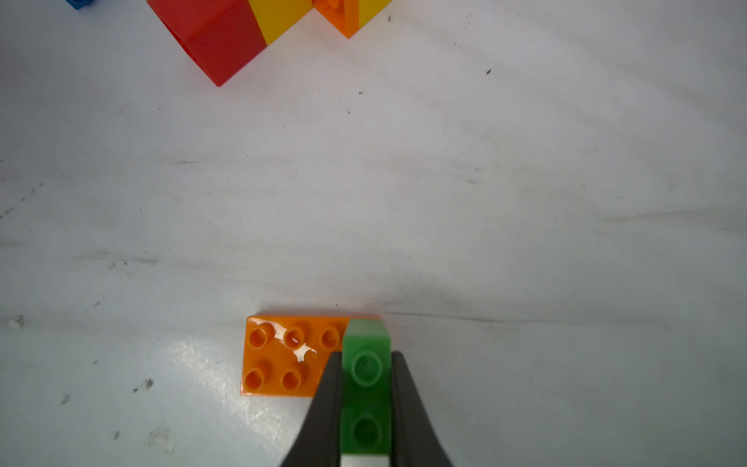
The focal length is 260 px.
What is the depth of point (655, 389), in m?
0.123
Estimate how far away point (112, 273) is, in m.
0.134
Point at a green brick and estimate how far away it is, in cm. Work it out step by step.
Position in the image: (367, 343)
Edges: (342, 387), (390, 387)
Apparent size = 390 - 342 = 48 px
Physical size: about 1.5 cm
Depth = focal length * physical size / apparent size = 260 * 1.5 / 48 = 8.1 cm
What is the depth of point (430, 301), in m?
0.131
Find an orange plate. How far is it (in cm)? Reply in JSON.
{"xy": [289, 344], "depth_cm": 11.5}
